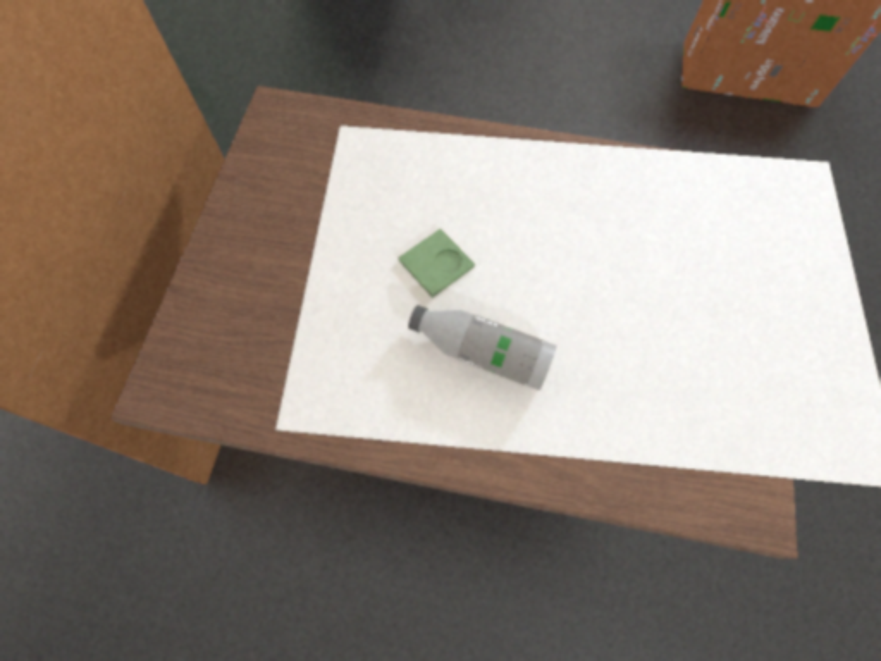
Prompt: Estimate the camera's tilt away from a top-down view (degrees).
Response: 23

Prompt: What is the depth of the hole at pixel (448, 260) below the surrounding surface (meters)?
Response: 0.005

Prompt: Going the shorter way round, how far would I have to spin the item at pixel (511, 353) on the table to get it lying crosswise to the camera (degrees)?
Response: 22

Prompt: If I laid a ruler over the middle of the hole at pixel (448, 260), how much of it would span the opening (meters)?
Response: 0.034

